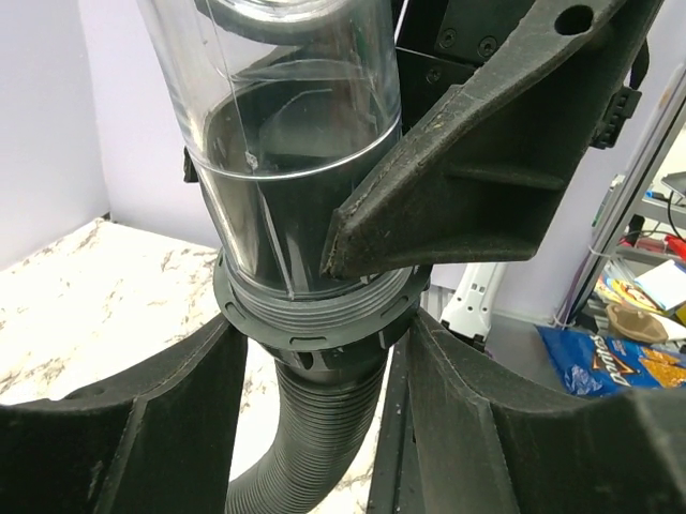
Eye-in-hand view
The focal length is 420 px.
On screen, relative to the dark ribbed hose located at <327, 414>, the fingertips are higher.
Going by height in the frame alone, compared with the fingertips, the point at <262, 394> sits lower.
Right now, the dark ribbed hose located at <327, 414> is 3.5cm from the gripper tips.
